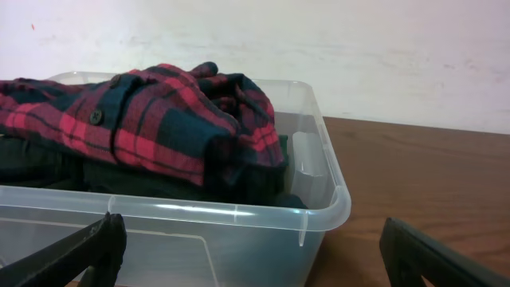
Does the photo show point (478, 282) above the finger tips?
no
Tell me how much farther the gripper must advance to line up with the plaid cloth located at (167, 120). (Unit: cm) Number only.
8.2
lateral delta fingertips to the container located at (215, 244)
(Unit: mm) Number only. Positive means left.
+27
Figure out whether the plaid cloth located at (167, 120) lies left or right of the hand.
left
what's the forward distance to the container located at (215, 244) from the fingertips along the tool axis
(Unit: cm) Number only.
6.9
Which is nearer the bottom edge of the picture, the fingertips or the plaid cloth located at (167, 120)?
the fingertips
